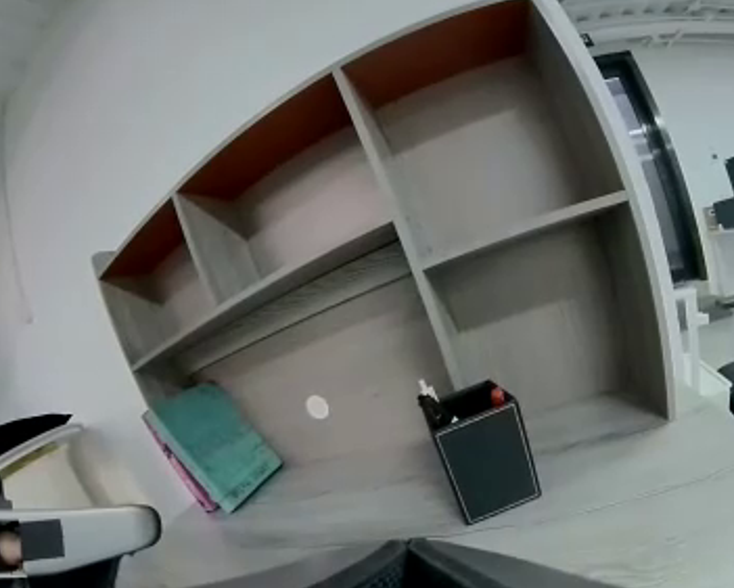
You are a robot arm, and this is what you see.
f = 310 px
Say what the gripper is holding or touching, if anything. The gripper does not appear to be holding or touching anything.
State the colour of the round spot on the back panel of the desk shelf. The round spot is white.
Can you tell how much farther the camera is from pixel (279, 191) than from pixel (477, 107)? 126 millimetres
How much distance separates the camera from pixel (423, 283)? 364 millimetres
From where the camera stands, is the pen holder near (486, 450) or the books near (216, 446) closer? The pen holder
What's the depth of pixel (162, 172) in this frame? 684 millimetres
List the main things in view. In view are a wooden desk with a shelf unit, a couple of leaning books, and a black holder with pens in it.
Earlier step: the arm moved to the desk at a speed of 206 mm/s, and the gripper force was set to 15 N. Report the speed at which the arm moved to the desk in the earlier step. The arm moved to the desk at 206 mm/s.
